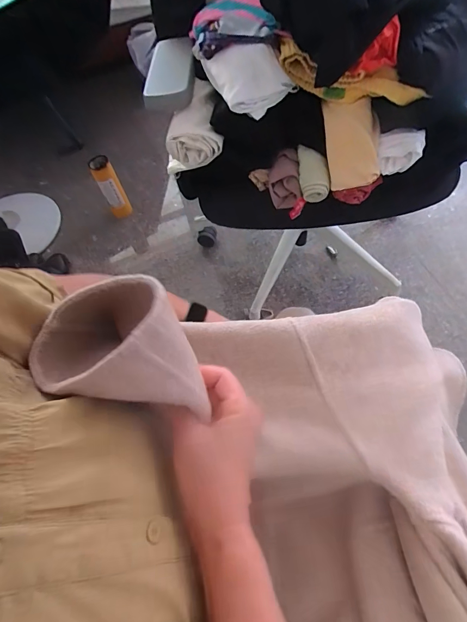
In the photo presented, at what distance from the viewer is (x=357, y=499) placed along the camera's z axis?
1.173ft

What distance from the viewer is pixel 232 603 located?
0.215m

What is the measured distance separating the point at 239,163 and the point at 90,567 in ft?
2.090

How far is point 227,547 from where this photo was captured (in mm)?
228

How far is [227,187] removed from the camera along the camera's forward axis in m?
0.696

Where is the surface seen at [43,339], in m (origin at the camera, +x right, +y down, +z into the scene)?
(-0.147, 0.022, 0.274)

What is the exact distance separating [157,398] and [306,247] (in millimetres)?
1043

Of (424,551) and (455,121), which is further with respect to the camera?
(455,121)

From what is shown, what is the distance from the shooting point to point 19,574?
155 millimetres

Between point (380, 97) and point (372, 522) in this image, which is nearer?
point (372, 522)

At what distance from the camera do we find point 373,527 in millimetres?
346

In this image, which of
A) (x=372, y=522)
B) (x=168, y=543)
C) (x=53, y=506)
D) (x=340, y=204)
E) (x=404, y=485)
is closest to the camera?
(x=53, y=506)

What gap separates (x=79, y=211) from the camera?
1427 millimetres

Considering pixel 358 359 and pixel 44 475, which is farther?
pixel 358 359

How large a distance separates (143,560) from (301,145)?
2.101ft

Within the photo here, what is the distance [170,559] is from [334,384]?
203mm

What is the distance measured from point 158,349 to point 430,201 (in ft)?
2.242

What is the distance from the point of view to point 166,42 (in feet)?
2.473

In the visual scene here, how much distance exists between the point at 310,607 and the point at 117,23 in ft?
8.747

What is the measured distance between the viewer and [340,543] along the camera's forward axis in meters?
0.349

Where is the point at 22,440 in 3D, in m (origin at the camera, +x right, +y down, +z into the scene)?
(-0.114, 0.070, 0.192)

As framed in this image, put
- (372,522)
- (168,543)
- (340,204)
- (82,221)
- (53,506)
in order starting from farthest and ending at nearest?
(82,221) → (340,204) → (372,522) → (168,543) → (53,506)

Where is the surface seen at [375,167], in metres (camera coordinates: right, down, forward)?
(0.236, -0.239, 0.590)
